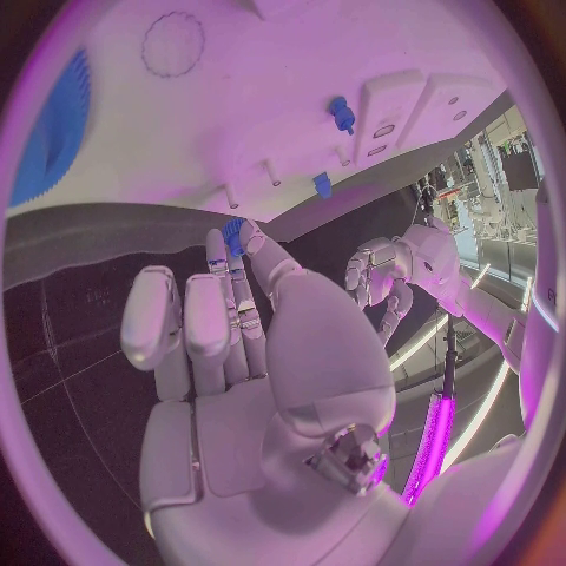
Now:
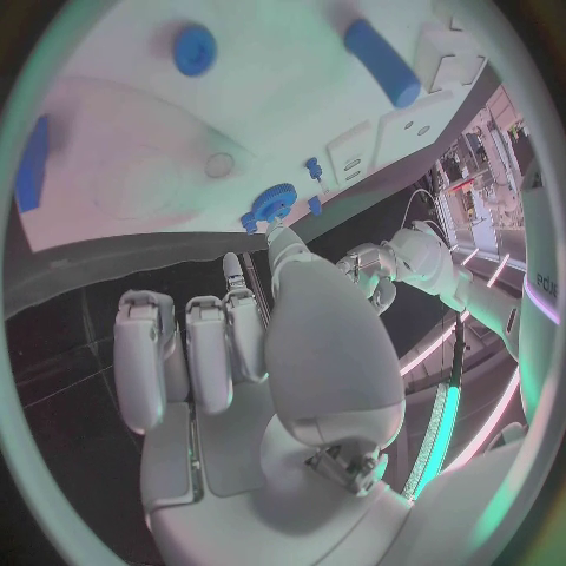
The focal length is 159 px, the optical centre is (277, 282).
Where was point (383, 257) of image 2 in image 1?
[399, 255]
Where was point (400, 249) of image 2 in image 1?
[419, 247]
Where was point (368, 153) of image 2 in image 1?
[403, 122]
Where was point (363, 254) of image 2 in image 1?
[378, 250]
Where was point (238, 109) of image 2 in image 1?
out of view
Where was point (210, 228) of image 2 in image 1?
[172, 194]
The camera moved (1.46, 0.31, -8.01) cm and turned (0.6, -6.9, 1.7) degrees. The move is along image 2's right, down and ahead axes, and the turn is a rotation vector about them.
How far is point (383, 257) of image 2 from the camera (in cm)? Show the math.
In image 1: (399, 255)
Lens distortion: too large to triangulate
Depth ≈ 25.8 cm
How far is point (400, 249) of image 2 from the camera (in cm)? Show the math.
In image 1: (419, 247)
Lens distortion: too large to triangulate
Depth ≈ 24.5 cm
